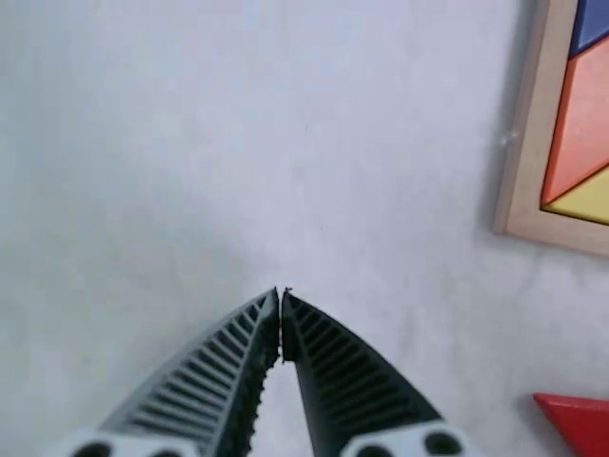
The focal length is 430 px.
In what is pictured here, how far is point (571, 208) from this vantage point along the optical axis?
0.481 feet

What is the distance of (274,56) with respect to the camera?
145 millimetres

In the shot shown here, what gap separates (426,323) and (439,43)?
95 mm

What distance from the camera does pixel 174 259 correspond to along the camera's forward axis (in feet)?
0.466

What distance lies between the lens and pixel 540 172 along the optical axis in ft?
0.480

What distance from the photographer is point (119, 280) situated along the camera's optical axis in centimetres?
14.1

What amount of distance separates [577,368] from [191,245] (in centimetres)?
13.8

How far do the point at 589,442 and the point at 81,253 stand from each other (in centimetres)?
18.2

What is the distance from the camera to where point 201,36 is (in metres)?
0.144

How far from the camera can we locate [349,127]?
145mm

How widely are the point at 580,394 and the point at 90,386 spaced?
16.5cm

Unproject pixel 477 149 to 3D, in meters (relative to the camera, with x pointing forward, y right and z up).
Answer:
(0.147, 0.059, 0.028)

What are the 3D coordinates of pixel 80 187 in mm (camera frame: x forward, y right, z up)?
(141, -73, 15)

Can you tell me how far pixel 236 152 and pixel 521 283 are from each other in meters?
0.106

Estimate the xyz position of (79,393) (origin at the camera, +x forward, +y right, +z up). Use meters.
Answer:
(0.140, -0.073, -0.053)

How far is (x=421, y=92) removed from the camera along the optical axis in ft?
0.480

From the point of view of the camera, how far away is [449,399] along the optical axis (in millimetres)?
145

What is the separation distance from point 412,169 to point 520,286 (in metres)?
0.054
